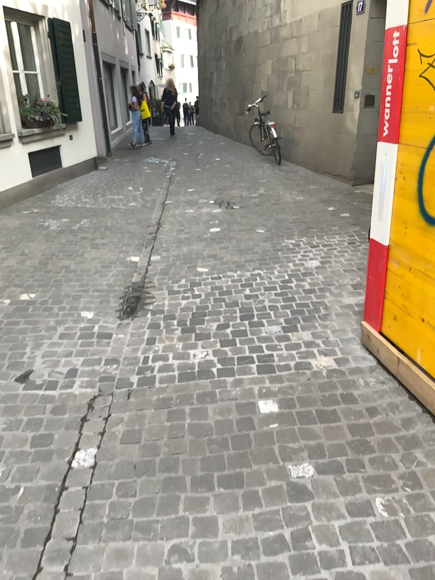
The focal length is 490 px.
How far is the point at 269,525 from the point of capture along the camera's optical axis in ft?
5.70

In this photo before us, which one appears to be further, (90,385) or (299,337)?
(299,337)

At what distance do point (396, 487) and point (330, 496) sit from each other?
0.84 feet

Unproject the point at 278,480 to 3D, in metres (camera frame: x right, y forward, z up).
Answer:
(0.25, 1.93, -0.78)

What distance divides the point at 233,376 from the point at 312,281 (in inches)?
53.8

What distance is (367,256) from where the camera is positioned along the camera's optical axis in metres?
2.56

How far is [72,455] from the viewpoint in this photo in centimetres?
214

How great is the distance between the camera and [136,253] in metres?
4.52

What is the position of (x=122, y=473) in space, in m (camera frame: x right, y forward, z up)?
(-0.39, 2.03, -0.79)

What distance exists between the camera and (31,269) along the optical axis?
164 inches

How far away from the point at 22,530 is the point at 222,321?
5.66 ft

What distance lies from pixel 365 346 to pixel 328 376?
14.0 inches

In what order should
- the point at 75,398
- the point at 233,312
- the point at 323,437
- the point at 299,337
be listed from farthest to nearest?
1. the point at 233,312
2. the point at 299,337
3. the point at 75,398
4. the point at 323,437

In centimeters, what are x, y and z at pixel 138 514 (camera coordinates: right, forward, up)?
(-29, 183, -87)

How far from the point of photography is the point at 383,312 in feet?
8.65

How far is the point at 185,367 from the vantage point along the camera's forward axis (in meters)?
2.73

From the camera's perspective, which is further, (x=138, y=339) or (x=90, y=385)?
(x=138, y=339)

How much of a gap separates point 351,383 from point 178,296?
1.54 metres

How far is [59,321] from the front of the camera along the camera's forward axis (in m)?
3.30

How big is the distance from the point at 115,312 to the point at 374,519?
2.20 meters

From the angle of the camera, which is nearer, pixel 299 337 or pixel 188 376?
pixel 188 376

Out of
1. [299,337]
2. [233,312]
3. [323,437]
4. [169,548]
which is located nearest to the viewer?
[169,548]

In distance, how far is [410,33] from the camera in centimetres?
204
